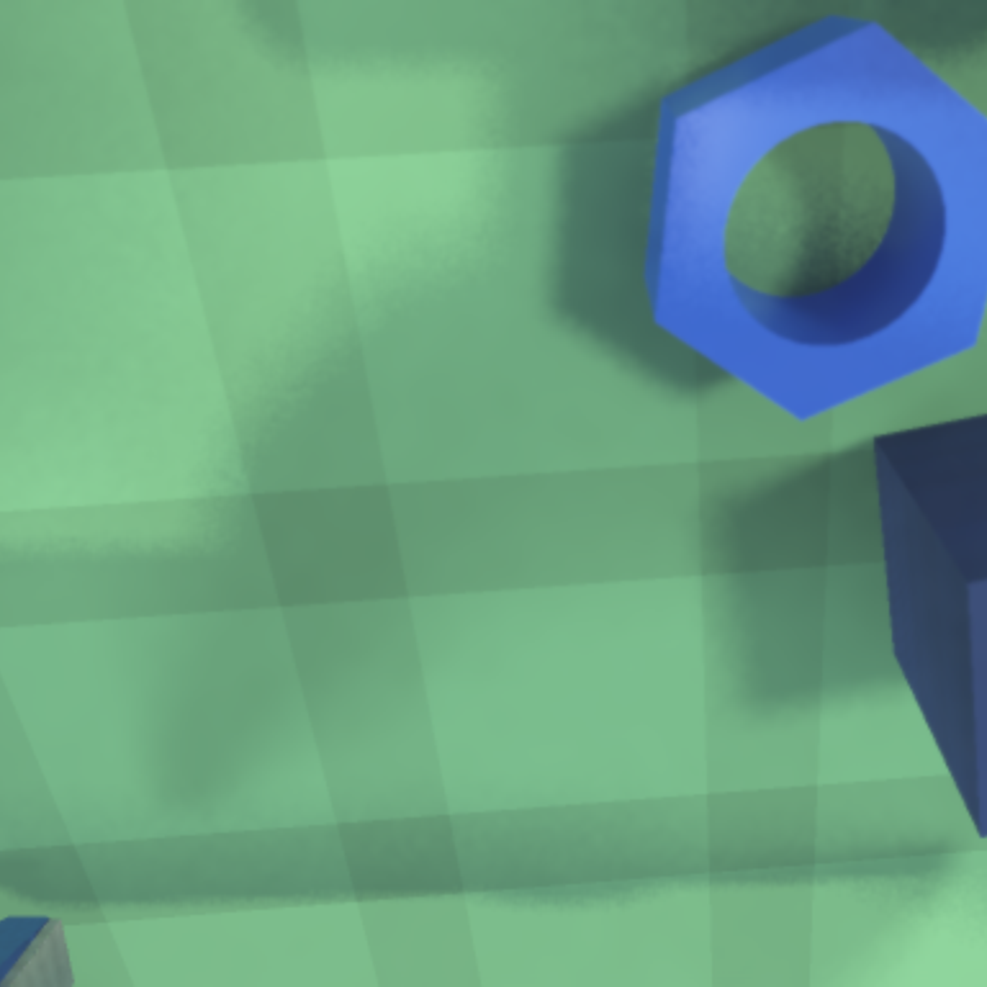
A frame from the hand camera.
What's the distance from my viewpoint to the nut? roughly 8.1 cm
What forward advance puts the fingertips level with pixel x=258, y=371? roughly 0.8 cm
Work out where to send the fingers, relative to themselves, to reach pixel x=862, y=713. 3.1 cm to the right, 1.9 cm up and 1.8 cm forward
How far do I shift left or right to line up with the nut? 2.9 cm to the right
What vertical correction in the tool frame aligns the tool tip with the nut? 7.2 cm up
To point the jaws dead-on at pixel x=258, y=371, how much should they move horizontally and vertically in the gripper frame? 2.9 cm to the left and 6.0 cm up
